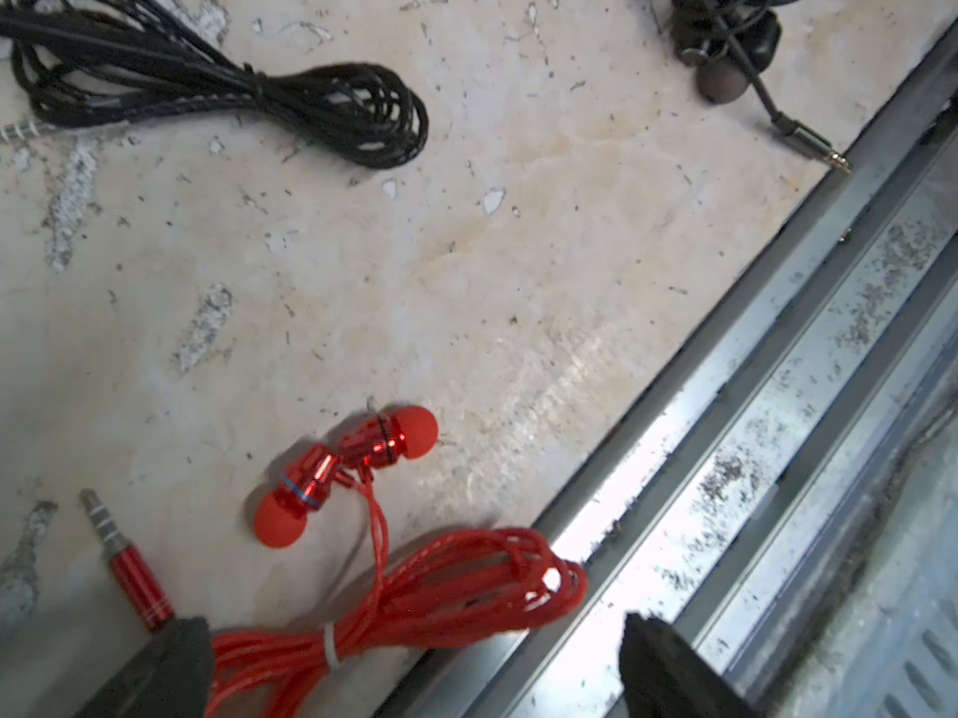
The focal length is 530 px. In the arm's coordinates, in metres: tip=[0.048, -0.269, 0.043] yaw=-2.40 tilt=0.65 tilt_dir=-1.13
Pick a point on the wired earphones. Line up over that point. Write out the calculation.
Wired earphones: at (462, 587)
Where the gripper would land: (399, 595)
Offset right in the image ≈ 0.015 m
Offset up in the image ≈ 0.001 m
Image right, in the arm's axes = (cos(yaw), sin(yaw)) = (cos(-2.40), sin(-2.40)) = (-0.737, -0.675)
Image up, in the arm's axes = (-sin(yaw), cos(yaw)) = (0.675, -0.737)
Move = offset right × image right + offset up × image up = 0.015 × (-0.737, -0.675) + 0.001 × (0.675, -0.737) = (-0.010, -0.011) m
Target = tip + move = (0.048, -0.269) + (-0.010, -0.011) = (0.038, -0.280) m
Distance to move = √((-0.010)² + (-0.011)²) = 0.015 m
Lined up before moving (within 0.02 m)? 0.015 < 0.02, so yes
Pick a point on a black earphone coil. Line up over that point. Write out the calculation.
Black earphone coil: at (201, 78)
Where the gripper would land: (399, 595)
Offset right in the image ≈ -0.047 m
Offset up in the image ≈ 0.108 m
Image right, in the arm's axes = (cos(yaw), sin(yaw)) = (cos(-2.40), sin(-2.40)) = (-0.737, -0.675)
Image up, in the arm's axes = (-sin(yaw), cos(yaw)) = (0.675, -0.737)
Move = offset right × image right + offset up × image up = -0.047 × (-0.737, -0.675) + 0.108 × (0.675, -0.737) = (0.108, -0.048) m
Target = tip + move = (0.048, -0.269) + (0.108, -0.048) = (0.156, -0.317) m
Distance to move = √(0.108² + (-0.048)²) = 0.118 m
Lined up before moving (within 0.02 m)? 0.118 ≥ 0.02, so no
